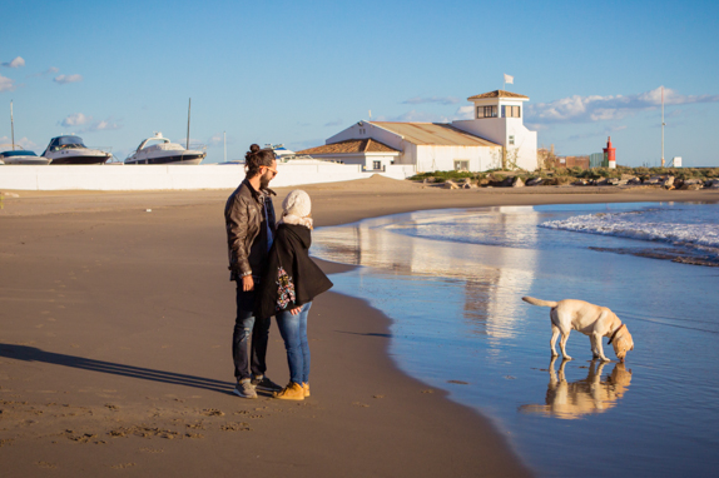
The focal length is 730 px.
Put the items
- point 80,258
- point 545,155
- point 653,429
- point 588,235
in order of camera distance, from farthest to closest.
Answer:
1. point 545,155
2. point 588,235
3. point 80,258
4. point 653,429

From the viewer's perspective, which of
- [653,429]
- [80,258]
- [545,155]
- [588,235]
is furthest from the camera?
[545,155]

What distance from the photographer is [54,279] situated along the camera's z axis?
988 centimetres

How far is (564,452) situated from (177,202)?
25827mm

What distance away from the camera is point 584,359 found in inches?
248

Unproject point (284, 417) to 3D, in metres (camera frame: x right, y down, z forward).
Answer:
(-0.47, 1.13, 4.68)

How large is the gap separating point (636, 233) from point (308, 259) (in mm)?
15834

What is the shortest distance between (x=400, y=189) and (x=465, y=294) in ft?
105

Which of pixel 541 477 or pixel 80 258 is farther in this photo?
pixel 80 258

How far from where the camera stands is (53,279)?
988cm

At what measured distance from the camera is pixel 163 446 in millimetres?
4100

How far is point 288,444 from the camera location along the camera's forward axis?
4.19m

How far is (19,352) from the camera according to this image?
6120 mm

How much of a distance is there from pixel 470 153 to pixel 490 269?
159 ft

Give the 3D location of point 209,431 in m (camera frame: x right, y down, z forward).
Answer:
(-0.88, 1.13, 4.38)

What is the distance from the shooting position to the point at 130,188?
34.1 metres

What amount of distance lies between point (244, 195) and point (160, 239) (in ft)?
37.1

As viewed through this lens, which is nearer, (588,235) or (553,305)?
(553,305)

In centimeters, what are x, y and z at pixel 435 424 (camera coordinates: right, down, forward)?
(48, 117, 462)

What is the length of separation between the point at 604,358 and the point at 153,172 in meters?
32.3

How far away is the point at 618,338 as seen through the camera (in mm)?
5977

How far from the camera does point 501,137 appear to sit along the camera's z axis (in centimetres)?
6235

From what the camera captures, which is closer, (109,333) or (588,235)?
(109,333)
